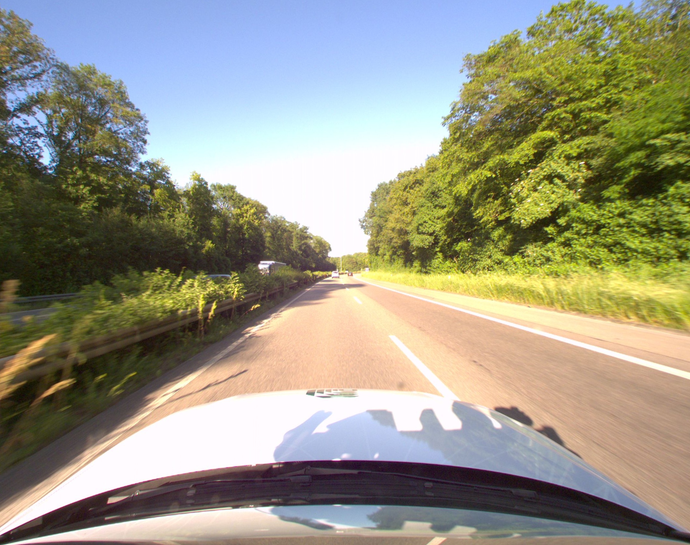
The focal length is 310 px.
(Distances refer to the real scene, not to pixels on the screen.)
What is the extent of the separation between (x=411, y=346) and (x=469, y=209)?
77.3 feet

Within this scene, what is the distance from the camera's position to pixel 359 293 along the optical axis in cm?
2222

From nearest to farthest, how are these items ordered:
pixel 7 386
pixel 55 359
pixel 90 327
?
1. pixel 7 386
2. pixel 55 359
3. pixel 90 327

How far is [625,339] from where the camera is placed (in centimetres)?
703

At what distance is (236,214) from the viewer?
229 ft

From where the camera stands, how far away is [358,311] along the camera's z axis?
478 inches

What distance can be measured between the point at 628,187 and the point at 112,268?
36471 mm

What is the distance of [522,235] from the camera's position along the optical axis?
65.0 feet

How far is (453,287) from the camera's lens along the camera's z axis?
21.5m

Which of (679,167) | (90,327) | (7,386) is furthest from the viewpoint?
(679,167)

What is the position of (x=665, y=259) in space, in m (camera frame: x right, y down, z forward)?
(11.77, -0.48, 12.28)

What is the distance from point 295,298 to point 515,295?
37.3ft

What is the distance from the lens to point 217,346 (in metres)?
6.45

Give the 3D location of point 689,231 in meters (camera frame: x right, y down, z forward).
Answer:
(11.85, -1.39, 11.56)

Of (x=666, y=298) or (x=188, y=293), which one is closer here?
(x=188, y=293)

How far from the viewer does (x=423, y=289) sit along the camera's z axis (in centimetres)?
2538

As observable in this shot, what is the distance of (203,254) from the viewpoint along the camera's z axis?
48.6m

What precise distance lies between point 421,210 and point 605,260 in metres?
18.2

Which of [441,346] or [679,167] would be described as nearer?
[441,346]

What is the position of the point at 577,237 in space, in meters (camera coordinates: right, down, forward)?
(11.41, -1.71, 16.14)

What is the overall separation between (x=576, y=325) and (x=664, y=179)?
8090 mm

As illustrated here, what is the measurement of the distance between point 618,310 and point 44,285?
101 ft

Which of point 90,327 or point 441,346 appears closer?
point 90,327
